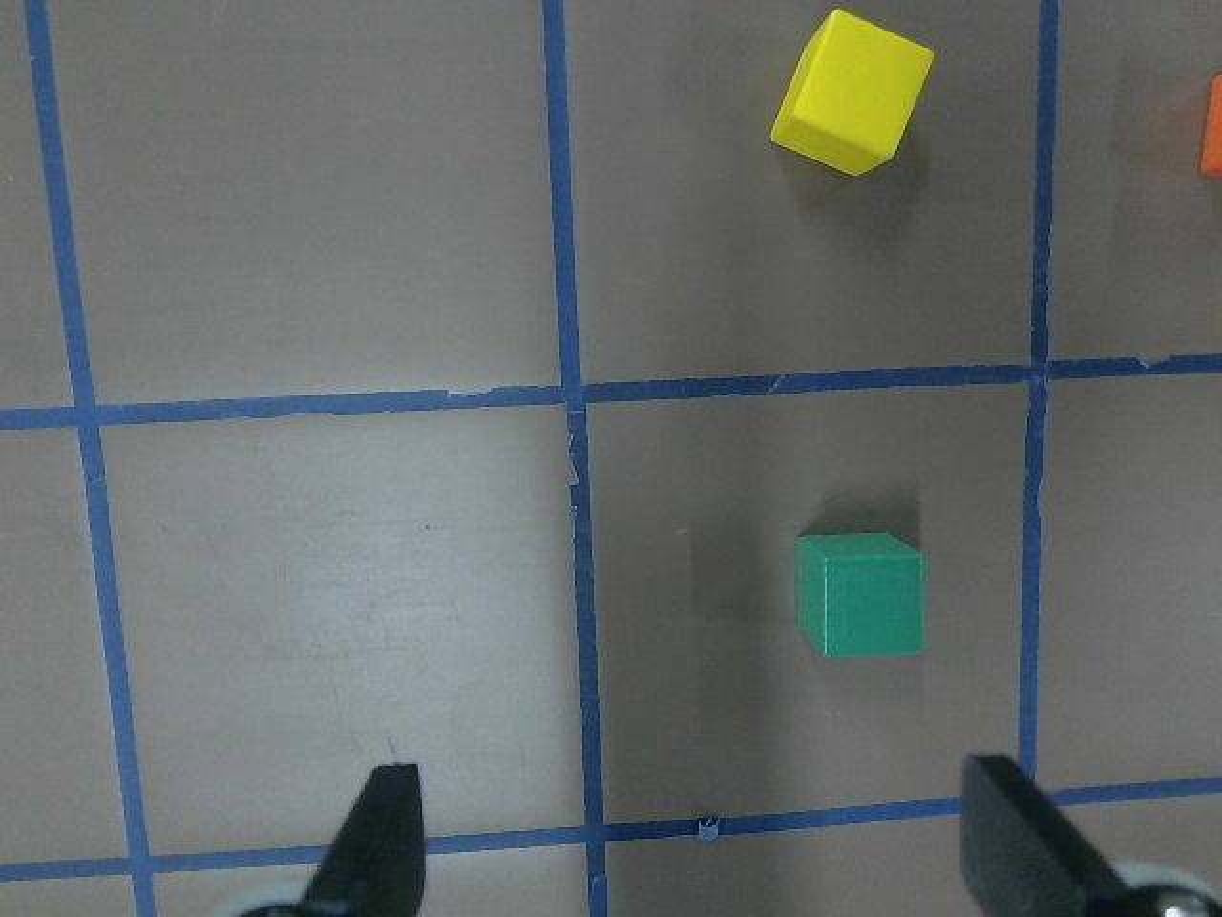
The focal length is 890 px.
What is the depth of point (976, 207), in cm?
44.4
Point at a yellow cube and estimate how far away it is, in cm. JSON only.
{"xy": [850, 88], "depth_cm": 38.5}
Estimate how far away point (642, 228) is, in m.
0.43
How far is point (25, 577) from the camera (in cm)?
44.0
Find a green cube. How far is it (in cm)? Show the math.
Pixel: (858, 595)
Opposite edges: (797, 596), (925, 596)
Apparent size = 925 − 797 = 128 px
Physical size ≈ 6.3 cm
Distance = focal length × physical size / apparent size = 890 × 6.3 / 128 = 43.8 cm
